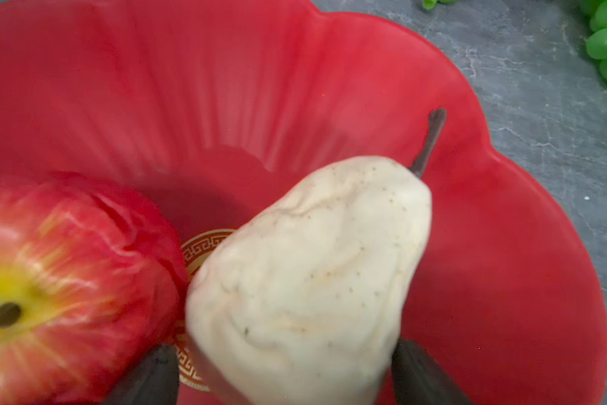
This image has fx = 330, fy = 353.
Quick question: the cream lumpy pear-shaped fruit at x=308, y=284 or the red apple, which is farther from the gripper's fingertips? the red apple
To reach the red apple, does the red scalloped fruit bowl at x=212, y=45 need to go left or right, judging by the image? left
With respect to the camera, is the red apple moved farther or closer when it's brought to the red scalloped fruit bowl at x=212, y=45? farther
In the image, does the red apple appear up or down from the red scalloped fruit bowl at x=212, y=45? down
